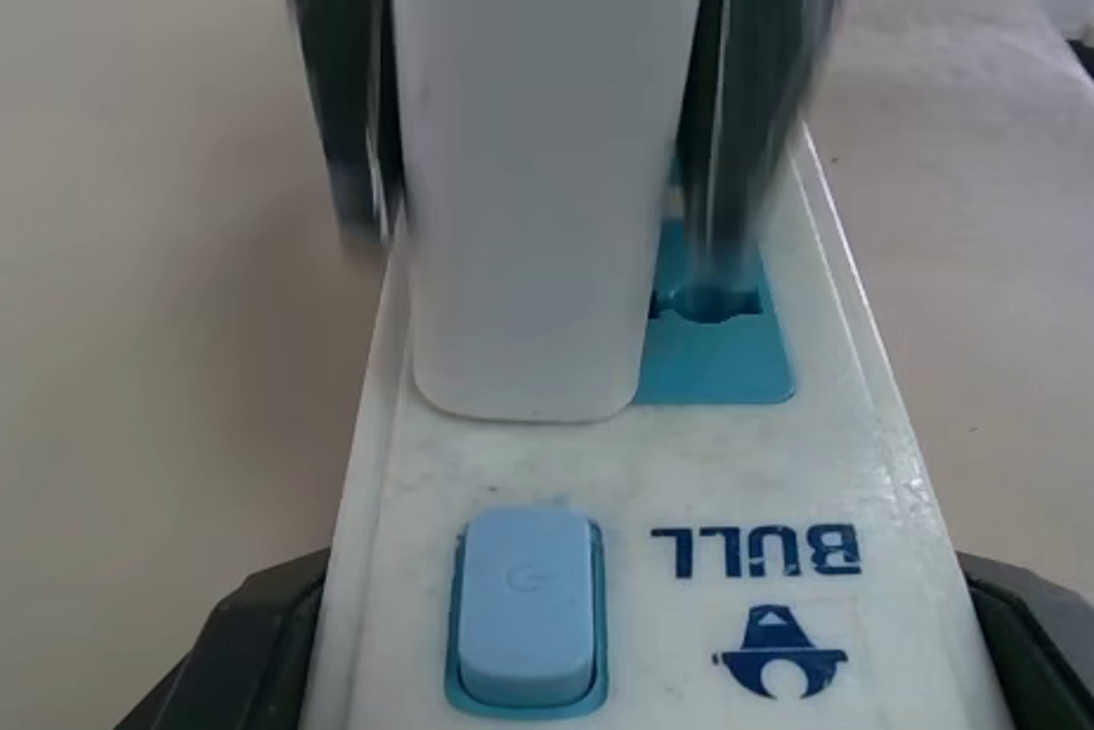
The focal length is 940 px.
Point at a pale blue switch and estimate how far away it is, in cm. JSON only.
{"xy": [528, 558], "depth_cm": 8.2}
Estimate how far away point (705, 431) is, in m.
0.10
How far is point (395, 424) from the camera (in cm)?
9.8
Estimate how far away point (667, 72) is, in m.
0.07
